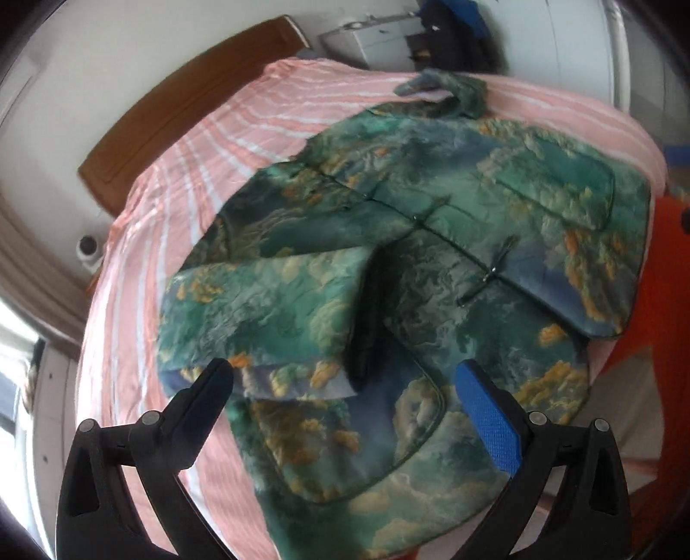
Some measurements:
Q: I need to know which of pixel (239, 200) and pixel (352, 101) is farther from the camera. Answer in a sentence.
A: Pixel (352, 101) is farther.
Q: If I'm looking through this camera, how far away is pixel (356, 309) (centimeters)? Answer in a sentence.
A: It's roughly 20.9 centimeters from the lens.
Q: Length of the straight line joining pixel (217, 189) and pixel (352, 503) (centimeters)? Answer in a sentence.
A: My estimate is 79.2 centimeters.
